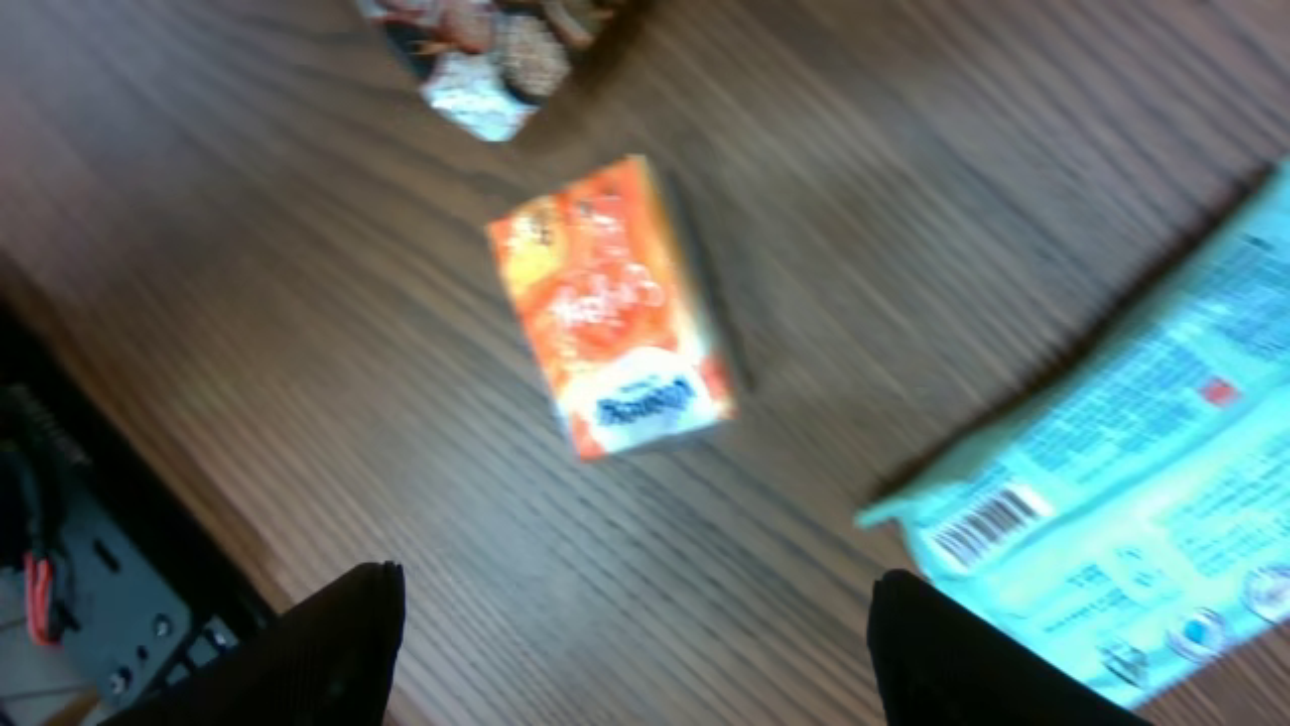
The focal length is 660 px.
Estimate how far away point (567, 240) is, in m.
0.18
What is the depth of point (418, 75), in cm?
16.6
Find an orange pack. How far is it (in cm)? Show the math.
Location: (597, 281)
Opposite edges: (563, 189), (660, 437)
Size in pixels = √((660 - 563)² + (437 - 189)²) = 266 px
True size ≈ 7.3 cm
Depth = focal length · true size / size in pixels = 660 · 7.3 / 266 = 18.1 cm
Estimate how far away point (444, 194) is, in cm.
21.8
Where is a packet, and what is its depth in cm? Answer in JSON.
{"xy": [1095, 521], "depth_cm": 15.7}
